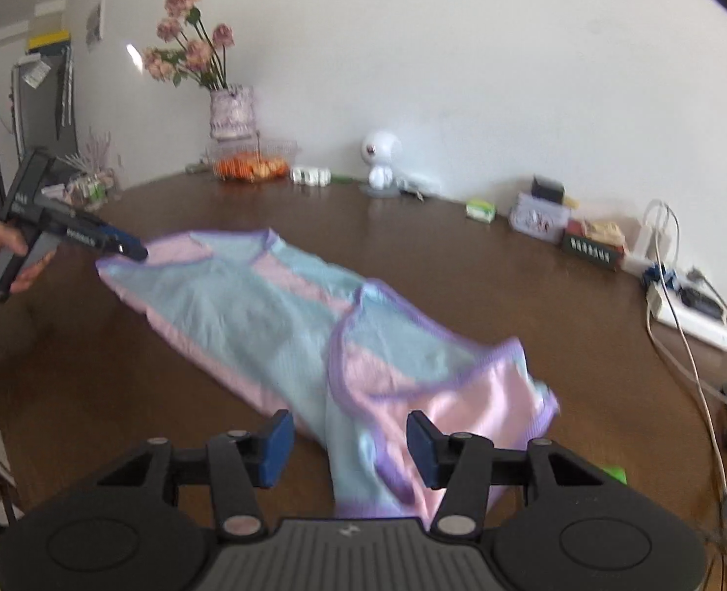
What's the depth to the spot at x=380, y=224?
That's 559 mm.
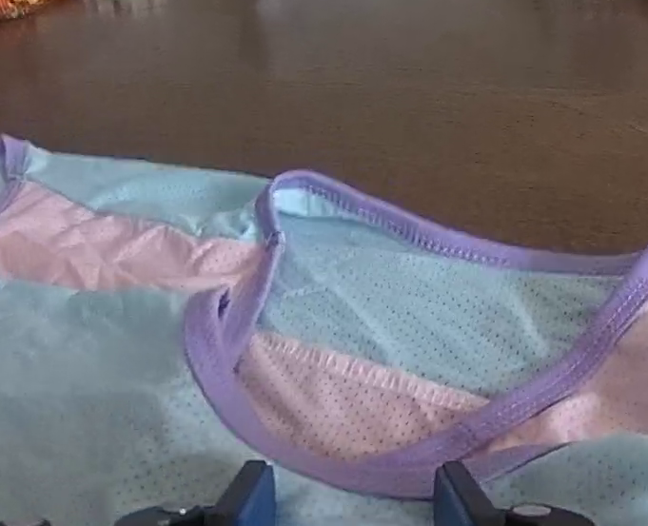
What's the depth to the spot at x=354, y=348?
That's 217 mm.
